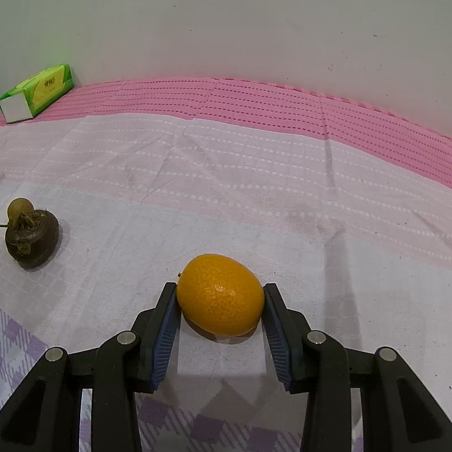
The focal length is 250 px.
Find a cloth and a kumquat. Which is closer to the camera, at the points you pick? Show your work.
Cloth: pixel (262, 180), depth ≈ 18.4 cm
Kumquat: pixel (220, 301), depth ≈ 9.6 cm
Depths: 9.6 < 18.4
Closer to the camera: kumquat
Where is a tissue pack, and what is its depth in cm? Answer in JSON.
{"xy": [38, 91], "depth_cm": 29.8}
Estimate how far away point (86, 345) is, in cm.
10.6
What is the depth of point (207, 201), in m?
0.17
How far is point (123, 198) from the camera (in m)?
0.17
